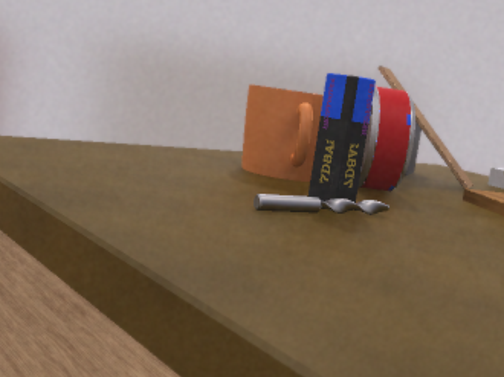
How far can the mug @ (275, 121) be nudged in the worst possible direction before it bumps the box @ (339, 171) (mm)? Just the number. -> 39
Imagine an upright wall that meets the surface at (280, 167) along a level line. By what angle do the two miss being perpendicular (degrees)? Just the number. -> 85
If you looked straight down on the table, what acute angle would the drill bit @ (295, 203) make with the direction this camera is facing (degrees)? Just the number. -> 62
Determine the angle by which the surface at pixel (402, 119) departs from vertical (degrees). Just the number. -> 28
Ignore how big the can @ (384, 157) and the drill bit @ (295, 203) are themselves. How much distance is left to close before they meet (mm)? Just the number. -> 87
